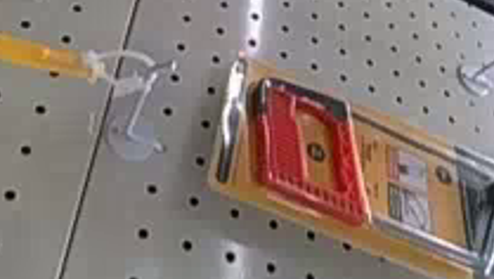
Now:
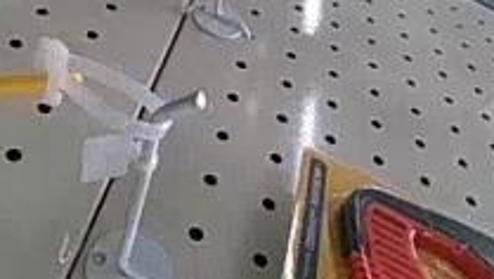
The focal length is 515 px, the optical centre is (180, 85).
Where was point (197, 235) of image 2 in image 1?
[168, 112]
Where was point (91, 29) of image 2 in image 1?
out of view
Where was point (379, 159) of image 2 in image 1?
[284, 54]
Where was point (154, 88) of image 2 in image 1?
[134, 17]
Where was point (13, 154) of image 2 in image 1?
[53, 73]
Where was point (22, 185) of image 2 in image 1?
[62, 91]
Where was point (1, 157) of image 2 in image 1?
[47, 75]
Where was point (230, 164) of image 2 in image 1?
[186, 66]
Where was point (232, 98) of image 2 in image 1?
[186, 19]
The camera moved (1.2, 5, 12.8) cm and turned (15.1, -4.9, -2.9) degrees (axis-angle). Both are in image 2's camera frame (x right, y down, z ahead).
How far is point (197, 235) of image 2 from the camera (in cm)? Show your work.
Match in image 1: (168, 112)
Lens distortion: small
With the camera's turn undone = (168, 112) rotated by (-15.1, 4.9, 2.9) degrees = (208, 254)
Shift in y = 254 - 235 = 19 px
Pixels from centre = 254 - 85 = 169 px
Depth = (focal length * move down - pixels from centre * move ahead) / shift = (515 * 5 - 169 * 12.8) / 19 = (2575 - 2163.2) / 19 = 411.8 / 19 = 21.7 cm
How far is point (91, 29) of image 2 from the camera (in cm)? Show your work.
Match in image 1: out of view, so can't triangulate
Depth ≈ 27.7 cm
